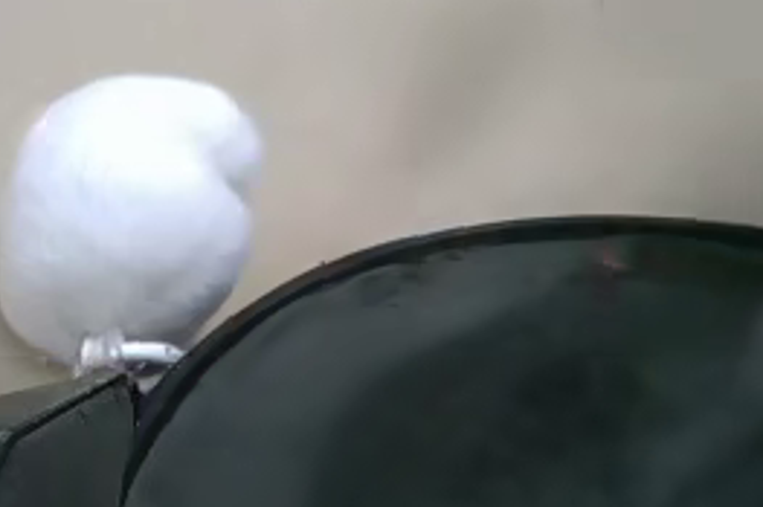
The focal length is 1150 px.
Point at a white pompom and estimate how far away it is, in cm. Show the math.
Location: (123, 230)
Endpoints: (109, 351), (145, 78)
Span in the image = sqrt((145 - 109)**2 + (351 - 78)**2) = 275 px
Physical span ~ 5.3 cm
Depth = focal length * physical span / span in the image = 1150 * 5.3 / 275 = 22.2 cm
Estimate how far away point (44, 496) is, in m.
0.079
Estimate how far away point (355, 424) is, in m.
0.208
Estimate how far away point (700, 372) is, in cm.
21.8
